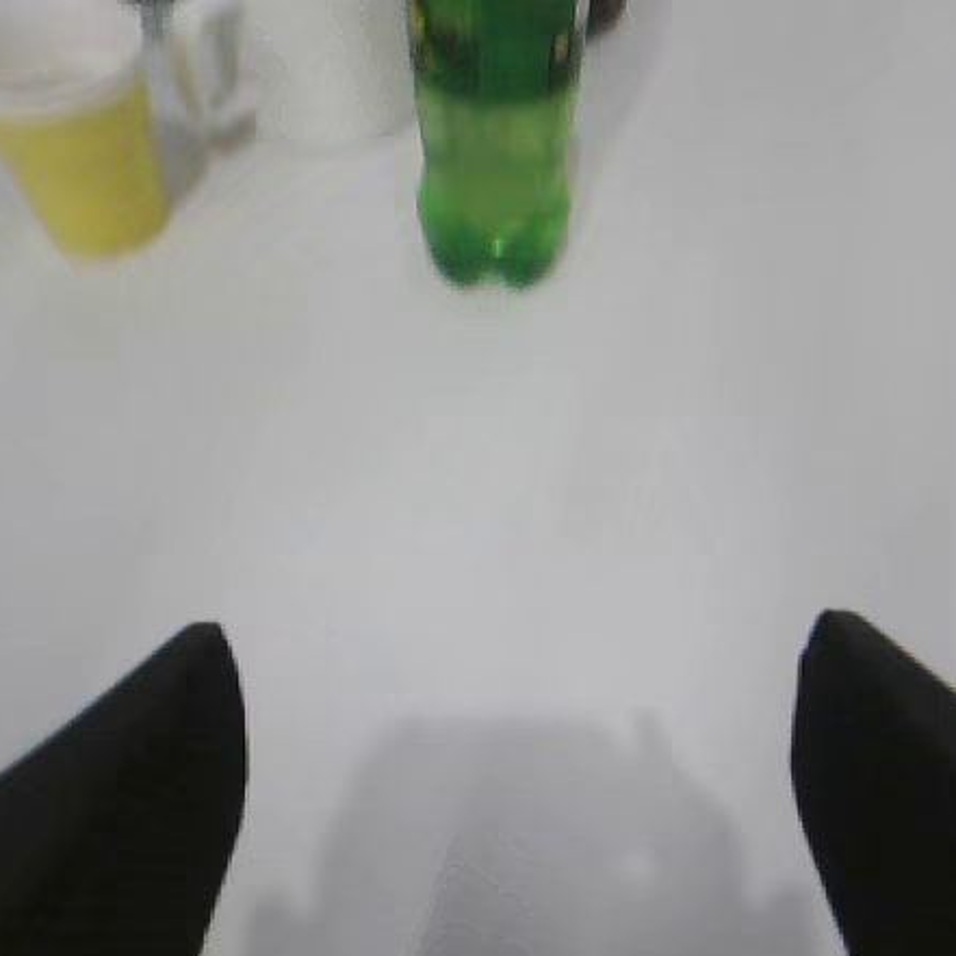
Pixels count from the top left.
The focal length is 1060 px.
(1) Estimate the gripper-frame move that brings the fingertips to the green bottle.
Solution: Left 0.4cm, up 5.6cm and forward 21.5cm
